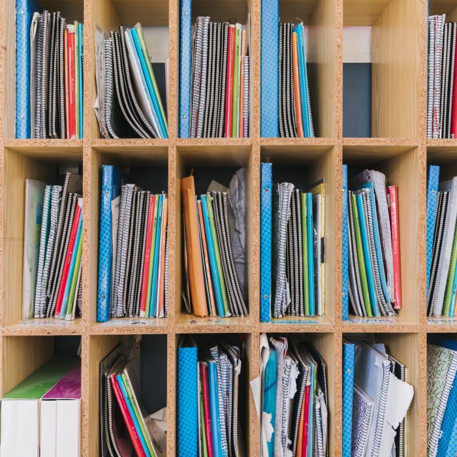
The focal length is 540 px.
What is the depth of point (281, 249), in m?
1.081
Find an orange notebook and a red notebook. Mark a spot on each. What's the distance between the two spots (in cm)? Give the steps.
Orange notebook: pixel (194, 249), depth ~ 110.0 cm
Red notebook: pixel (395, 243), depth ~ 110.5 cm
Offset in the image plane ~ 41.4 cm
Depth offset = 110.5 - 110.0 = 0.5 cm
Distance = sqrt(offset in the image plane**2 + depth offset**2) = sqrt(41.4**2 + 0.5**2) = 41.4 cm
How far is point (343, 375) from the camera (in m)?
1.052
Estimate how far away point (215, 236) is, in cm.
111.0
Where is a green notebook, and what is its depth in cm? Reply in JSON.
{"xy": [361, 258], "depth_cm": 109.8}
